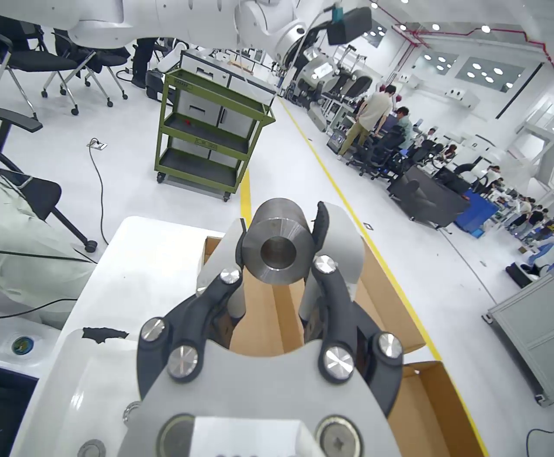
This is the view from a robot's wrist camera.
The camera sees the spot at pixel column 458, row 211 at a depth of 9.7 feet.
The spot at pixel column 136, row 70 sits 8.6 feet from the camera.
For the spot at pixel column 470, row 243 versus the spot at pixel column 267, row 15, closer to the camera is the spot at pixel column 267, row 15.
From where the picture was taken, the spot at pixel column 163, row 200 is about 4.9 feet away.
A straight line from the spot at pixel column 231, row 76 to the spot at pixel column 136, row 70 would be 7.0 feet long.
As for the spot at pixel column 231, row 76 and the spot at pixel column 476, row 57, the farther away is the spot at pixel column 476, row 57.
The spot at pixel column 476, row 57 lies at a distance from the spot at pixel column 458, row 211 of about 16.9 feet.
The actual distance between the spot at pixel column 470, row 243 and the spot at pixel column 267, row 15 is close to 17.4 feet.
